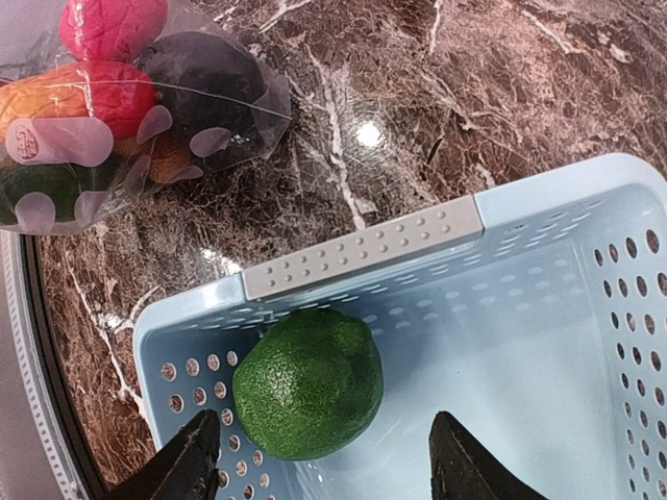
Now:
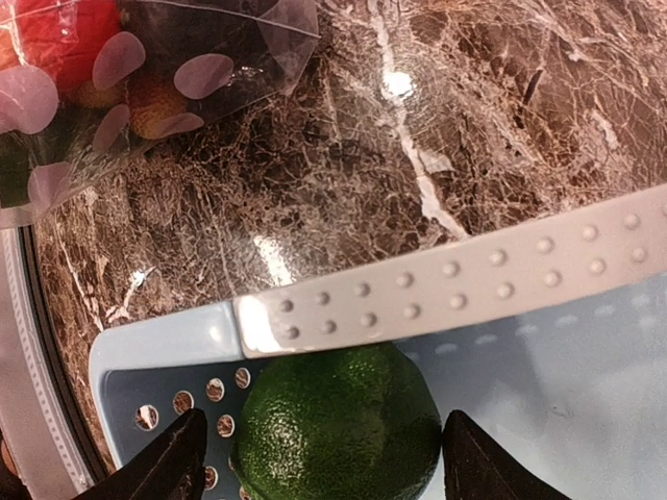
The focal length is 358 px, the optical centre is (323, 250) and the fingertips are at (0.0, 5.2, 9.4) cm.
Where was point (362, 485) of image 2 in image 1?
[327, 406]
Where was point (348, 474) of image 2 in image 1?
[321, 395]
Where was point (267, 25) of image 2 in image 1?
[256, 110]
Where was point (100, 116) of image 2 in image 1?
[133, 161]
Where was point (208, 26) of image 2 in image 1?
[219, 109]
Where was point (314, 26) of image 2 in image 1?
[287, 109]
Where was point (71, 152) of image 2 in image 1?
[112, 185]
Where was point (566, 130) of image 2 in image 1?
[456, 180]
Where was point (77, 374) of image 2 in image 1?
[78, 383]
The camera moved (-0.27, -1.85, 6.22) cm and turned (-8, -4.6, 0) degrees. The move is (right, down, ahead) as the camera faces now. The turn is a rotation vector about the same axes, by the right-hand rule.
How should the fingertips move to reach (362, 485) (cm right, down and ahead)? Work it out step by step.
Match in image 1: (327, 406)
Lens distortion: too large to triangulate
Depth by eye ≈ 7.4 cm
Right of the camera ≈ 0.9 cm
Down from the camera ≈ 5.7 cm
Offset = (right, down, depth) - fingertips = (0.9, 5.7, 7.4) - (0.0, 5.2, 9.4) = (0.9, 0.5, -2.0) cm
Would the fingertips close on that exact spot? yes
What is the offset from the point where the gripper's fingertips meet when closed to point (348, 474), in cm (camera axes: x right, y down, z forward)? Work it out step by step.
Match in image 1: (321, 395)
Lens distortion: too large to triangulate
Depth by eye ≈ 7.4 cm
Right of the camera ≈ 0.6 cm
Down from the camera ≈ 5.3 cm
Offset = (right, down, depth) - fingertips = (0.6, 5.3, 7.4) - (0.0, 5.2, 9.4) = (0.6, 0.1, -2.0) cm
Would the fingertips close on that exact spot? yes
